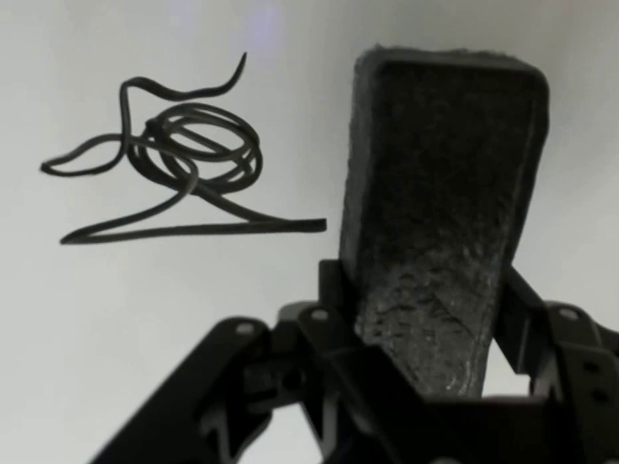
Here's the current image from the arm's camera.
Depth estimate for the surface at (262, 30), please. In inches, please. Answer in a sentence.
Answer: As far as I can tell, the surface at (262, 30) is 7.9 inches from the camera.
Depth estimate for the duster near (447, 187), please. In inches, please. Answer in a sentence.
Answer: As far as I can tell, the duster near (447, 187) is 5.0 inches from the camera.
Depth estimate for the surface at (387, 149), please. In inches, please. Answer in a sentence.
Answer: As far as I can tell, the surface at (387, 149) is 4.9 inches from the camera.
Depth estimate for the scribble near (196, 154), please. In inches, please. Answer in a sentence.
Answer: As far as I can tell, the scribble near (196, 154) is 8.1 inches from the camera.
